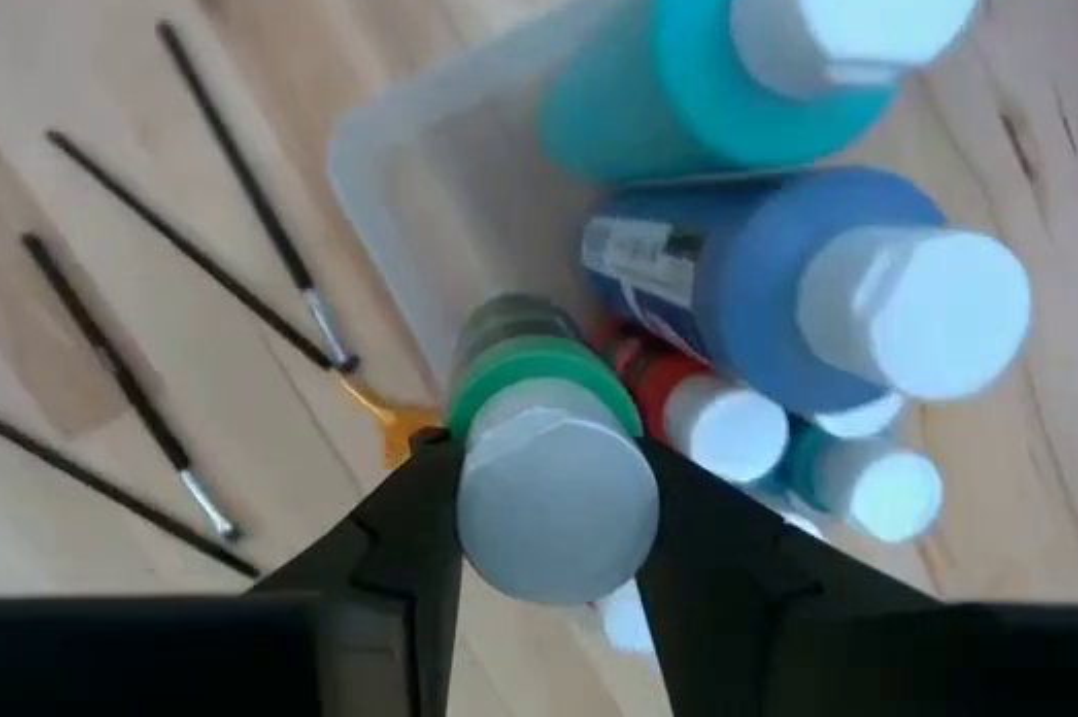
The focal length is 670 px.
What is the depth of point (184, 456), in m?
0.266
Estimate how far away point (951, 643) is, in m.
0.039
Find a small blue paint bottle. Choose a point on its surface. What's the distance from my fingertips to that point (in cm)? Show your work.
Where the fingertips would meet: pixel (548, 463), depth ~ 10.9 cm
Small blue paint bottle: pixel (802, 277), depth ~ 12.4 cm
Ahead = object depth - fingertip depth = 12.4 - 10.9 = 1.5 cm
Right of the fingertips ~ 4.9 cm
Down from the fingertips ~ -3.2 cm
Distance = sqrt(ahead**2 + right**2 + down**2) = sqrt(1.5**2 + 4.9**2 + (-3.2)**2) = 6.0 cm
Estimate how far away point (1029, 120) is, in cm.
26.5
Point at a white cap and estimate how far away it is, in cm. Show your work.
Location: (912, 297)
Edges: (910, 396), (917, 229)
Size in pixels = sqrt((917 - 910)**2 + (396 - 229)**2) = 167 px
Physical size ~ 2.7 cm
Depth = focal length * physical size / size in pixels = 670 * 2.7 / 167 = 10.8 cm
